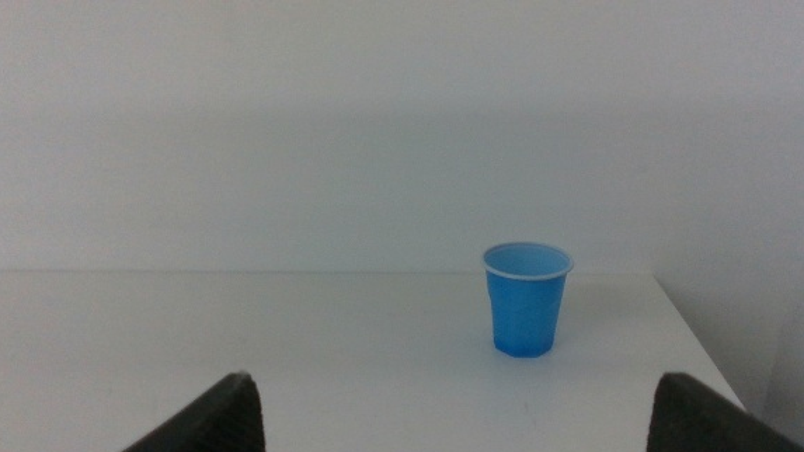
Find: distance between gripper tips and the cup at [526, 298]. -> 14.3 in
